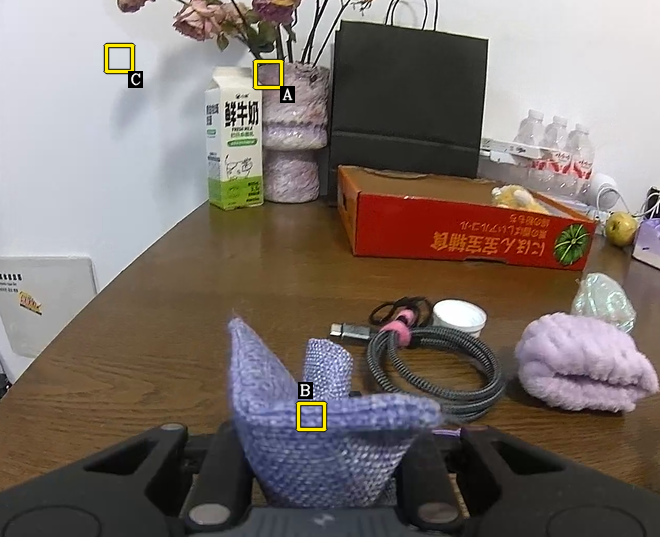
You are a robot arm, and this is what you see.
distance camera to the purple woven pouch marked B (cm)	6.0
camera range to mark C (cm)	66.1
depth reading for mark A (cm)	58.2
